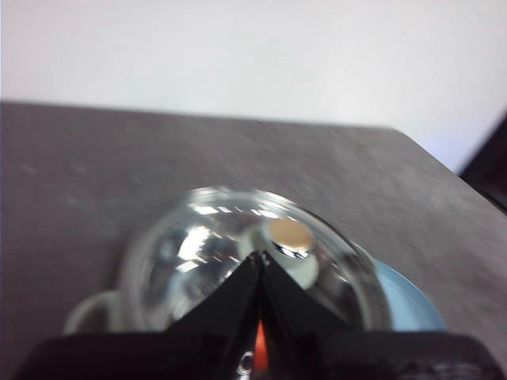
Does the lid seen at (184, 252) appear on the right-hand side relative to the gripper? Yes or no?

No

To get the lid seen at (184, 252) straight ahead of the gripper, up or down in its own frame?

down

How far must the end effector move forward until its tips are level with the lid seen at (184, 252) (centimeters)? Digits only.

20.3

